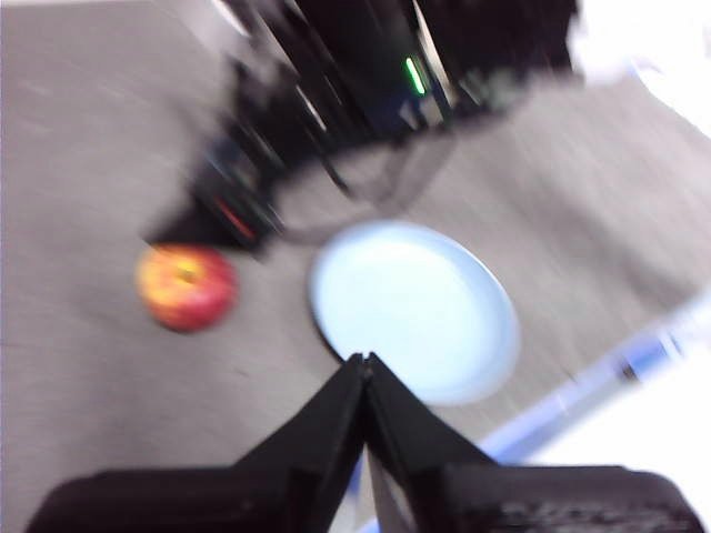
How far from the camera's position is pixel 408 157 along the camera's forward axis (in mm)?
653

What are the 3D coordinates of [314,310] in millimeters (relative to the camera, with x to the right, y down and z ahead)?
(-46, 41, 480)

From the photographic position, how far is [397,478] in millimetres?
80

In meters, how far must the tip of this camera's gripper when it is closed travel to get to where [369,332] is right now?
0.348

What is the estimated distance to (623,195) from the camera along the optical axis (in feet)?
2.290

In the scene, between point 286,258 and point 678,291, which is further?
point 678,291

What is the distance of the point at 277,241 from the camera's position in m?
0.521

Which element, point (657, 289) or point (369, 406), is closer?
point (369, 406)

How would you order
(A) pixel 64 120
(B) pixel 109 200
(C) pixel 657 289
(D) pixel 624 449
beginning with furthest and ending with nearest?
(C) pixel 657 289
(A) pixel 64 120
(B) pixel 109 200
(D) pixel 624 449

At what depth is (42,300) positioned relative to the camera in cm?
42.6

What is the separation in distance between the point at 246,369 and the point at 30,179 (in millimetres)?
295

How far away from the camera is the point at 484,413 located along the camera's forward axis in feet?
1.481

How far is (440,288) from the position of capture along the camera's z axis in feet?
1.711

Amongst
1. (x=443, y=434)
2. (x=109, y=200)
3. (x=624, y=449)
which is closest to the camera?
(x=443, y=434)

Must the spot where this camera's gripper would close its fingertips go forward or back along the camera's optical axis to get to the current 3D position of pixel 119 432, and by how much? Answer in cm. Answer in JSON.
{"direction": "forward", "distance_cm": 25.3}

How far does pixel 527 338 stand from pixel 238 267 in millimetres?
299

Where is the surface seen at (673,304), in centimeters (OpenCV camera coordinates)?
(36.0, 4.4, 58.9)

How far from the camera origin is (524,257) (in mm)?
586

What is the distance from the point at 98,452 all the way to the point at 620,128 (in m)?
0.824

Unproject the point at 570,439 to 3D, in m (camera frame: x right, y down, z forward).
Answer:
(0.185, 0.154, 0.454)

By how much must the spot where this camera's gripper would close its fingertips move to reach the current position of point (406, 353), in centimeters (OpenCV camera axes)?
(3.8, 5.0, 34.1)

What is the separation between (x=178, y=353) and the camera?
425 mm

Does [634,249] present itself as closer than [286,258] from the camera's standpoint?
No

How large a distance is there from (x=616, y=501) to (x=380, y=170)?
0.593m

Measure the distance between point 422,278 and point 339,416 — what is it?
43.6 centimetres

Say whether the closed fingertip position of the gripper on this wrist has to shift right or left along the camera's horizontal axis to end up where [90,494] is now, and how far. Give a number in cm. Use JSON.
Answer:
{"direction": "left", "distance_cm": 3.0}

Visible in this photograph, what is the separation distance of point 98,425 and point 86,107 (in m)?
0.384
